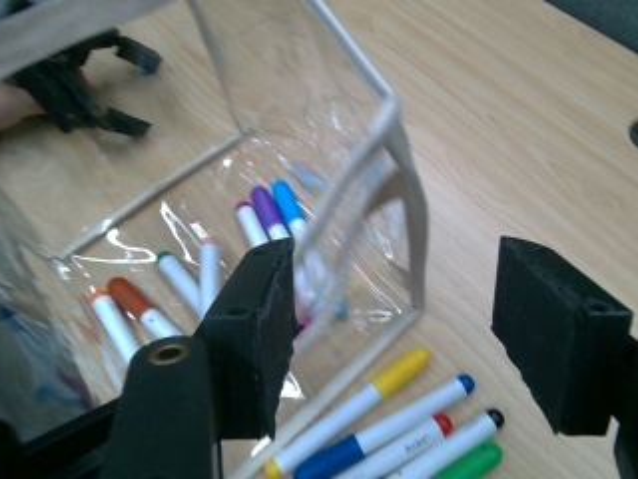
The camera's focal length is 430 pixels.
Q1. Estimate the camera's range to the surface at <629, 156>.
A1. 37.4 cm.

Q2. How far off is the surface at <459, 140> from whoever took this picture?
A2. 40.3 cm.

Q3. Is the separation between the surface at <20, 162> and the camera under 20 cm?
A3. No.

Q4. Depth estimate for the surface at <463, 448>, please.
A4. 27.3 cm.

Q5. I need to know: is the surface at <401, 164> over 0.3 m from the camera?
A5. No.

